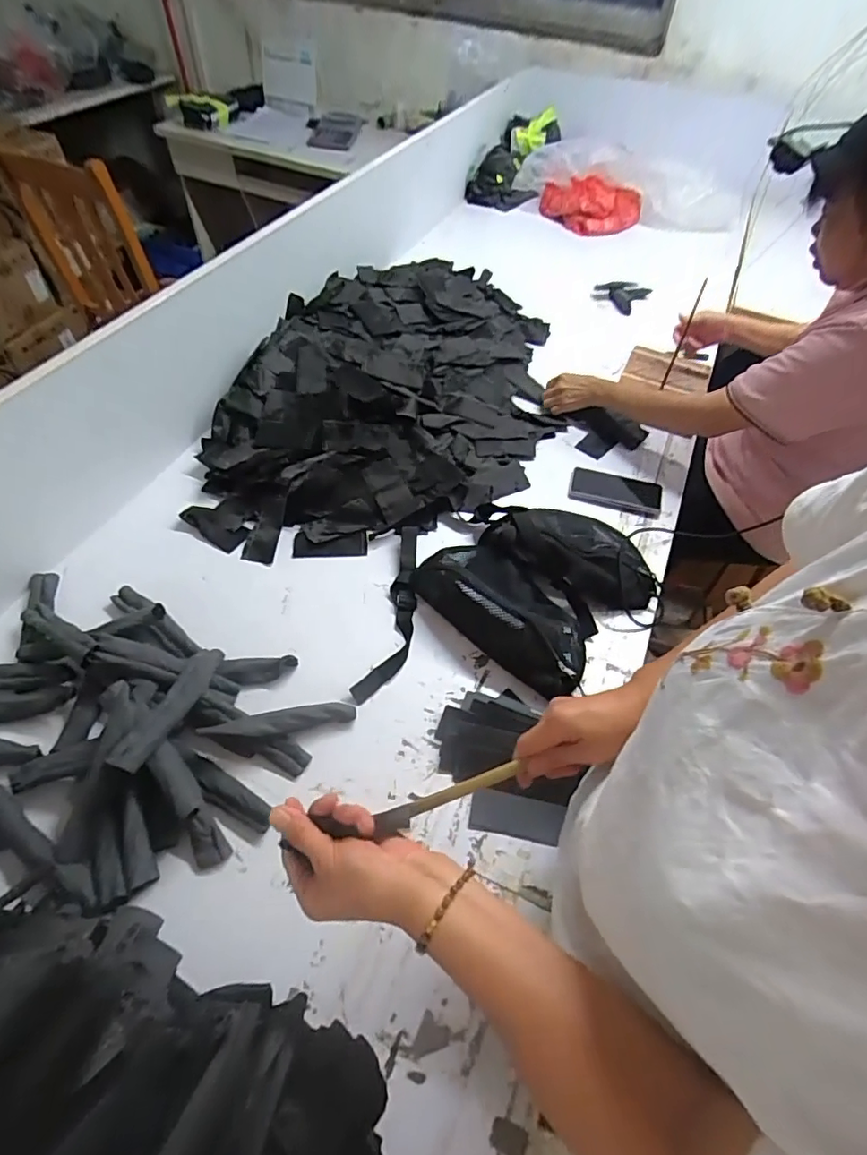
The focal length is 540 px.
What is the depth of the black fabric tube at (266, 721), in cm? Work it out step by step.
Edge pixels: (196, 734), (356, 710)
Physical span: about 20.2 cm
Apparent span = sqrt((356 - 196)^2 + (734 - 710)^2) = 162 px
Distance = focal length * physical span / apparent span = 540 * 20.2 / 162 = 67.3 cm
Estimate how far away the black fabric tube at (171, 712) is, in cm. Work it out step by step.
Edge pixels: (218, 651), (120, 770)
Physical span: about 18.4 cm
Apparent span = sqrt((218 - 120)^2 + (770 - 651)^2) = 154 px
Distance = focal length * physical span / apparent span = 540 * 18.4 / 154 = 64.5 cm
